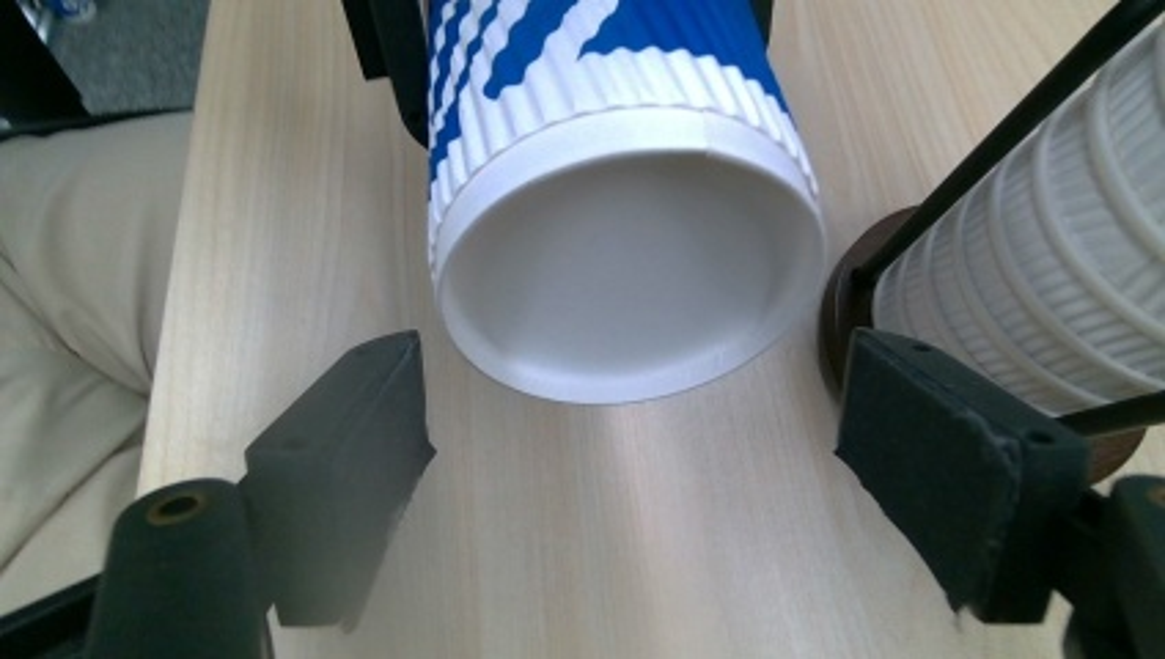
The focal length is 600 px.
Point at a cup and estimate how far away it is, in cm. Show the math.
Position in the image: (627, 234)
Opposite edges: (432, 201), (817, 201)
Size in the image = 817 - 432 = 385 px
Physical size ≈ 5.0 cm
Distance from the camera = focal length · physical size / size in the image = 600 · 5.0 / 385 = 7.8 cm
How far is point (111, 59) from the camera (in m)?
1.073
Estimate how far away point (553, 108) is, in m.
0.071
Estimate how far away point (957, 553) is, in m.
0.074
